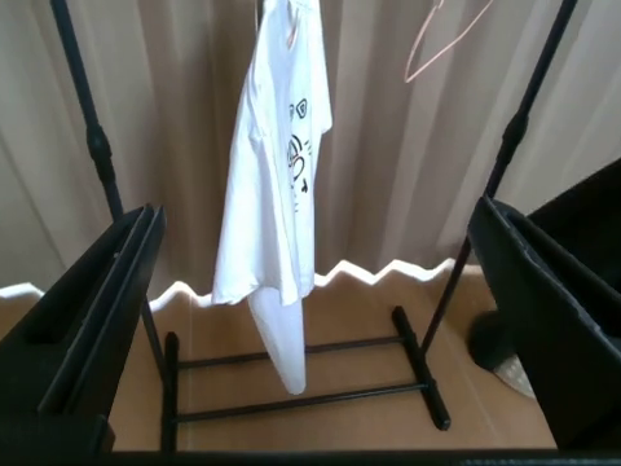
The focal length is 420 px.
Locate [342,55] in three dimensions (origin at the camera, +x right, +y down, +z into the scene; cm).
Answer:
(7.3, -42.3, 101.1)

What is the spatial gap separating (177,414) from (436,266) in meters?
1.038

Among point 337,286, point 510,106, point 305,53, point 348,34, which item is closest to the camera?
point 305,53

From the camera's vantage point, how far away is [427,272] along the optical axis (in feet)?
5.354

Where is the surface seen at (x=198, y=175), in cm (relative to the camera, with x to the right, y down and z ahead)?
(-31.1, -16.0, 115.6)

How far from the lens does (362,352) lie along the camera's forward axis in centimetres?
135.2

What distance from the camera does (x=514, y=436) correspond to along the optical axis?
3.936 feet

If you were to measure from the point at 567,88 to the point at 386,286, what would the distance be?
81.6 centimetres

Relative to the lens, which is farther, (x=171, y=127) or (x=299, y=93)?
(x=171, y=127)

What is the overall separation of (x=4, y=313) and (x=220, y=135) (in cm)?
98.2

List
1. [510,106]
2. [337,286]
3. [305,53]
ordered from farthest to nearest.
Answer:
[337,286] > [510,106] > [305,53]

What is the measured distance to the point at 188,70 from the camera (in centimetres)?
95.6

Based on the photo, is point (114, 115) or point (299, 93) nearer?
point (299, 93)

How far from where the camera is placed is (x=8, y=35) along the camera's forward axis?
83.1 cm

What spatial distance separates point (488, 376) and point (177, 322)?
3.254 ft

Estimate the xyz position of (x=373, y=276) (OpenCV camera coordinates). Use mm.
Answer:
(228, 160, 1594)

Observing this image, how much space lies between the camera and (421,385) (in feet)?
4.156

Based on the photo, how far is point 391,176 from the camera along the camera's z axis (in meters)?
1.314

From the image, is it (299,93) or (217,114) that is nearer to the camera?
(299,93)

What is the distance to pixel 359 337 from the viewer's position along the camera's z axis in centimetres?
139.1

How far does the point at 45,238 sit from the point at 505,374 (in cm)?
142.3

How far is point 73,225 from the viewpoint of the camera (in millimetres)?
1195

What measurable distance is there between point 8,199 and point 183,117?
1.785 feet
